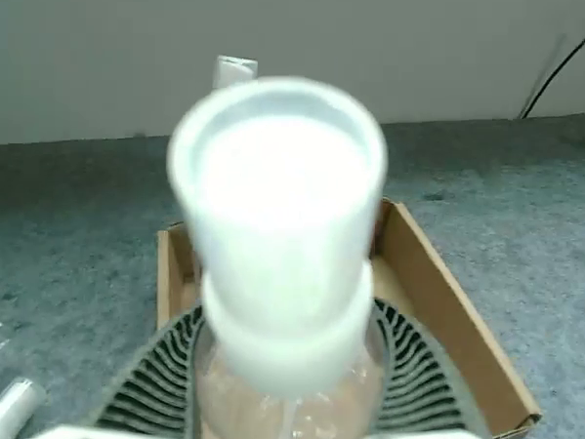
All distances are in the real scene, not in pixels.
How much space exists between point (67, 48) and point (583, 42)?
0.49 meters

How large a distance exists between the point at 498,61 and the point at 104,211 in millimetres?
400

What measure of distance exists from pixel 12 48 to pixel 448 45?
0.38 meters

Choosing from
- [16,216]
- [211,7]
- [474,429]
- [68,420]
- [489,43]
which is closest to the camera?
[474,429]

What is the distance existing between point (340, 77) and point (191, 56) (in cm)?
13.9

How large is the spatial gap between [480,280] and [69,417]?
0.26m

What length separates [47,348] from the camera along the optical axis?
0.803ft

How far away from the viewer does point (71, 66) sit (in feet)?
1.23

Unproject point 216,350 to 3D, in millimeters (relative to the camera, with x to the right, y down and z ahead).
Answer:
(-17, 30, 101)

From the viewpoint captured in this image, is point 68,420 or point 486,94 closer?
point 68,420

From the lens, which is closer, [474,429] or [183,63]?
[474,429]

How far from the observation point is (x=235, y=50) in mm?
391

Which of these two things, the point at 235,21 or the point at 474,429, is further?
the point at 235,21

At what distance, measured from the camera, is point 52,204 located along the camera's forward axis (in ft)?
1.12

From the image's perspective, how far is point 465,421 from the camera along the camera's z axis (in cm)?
8.0

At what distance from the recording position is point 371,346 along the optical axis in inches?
4.23

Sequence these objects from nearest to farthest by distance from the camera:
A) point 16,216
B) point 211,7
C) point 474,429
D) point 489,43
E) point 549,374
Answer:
1. point 474,429
2. point 549,374
3. point 16,216
4. point 211,7
5. point 489,43

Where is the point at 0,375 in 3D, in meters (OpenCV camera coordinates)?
(-0.152, 0.081, 0.231)

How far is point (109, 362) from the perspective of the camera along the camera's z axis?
9.43 inches

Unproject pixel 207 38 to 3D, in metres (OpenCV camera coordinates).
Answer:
(-0.073, -0.155, 0.381)

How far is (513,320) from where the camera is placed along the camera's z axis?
272 mm

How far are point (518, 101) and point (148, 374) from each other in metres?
0.51

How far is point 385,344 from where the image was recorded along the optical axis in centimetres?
10.4
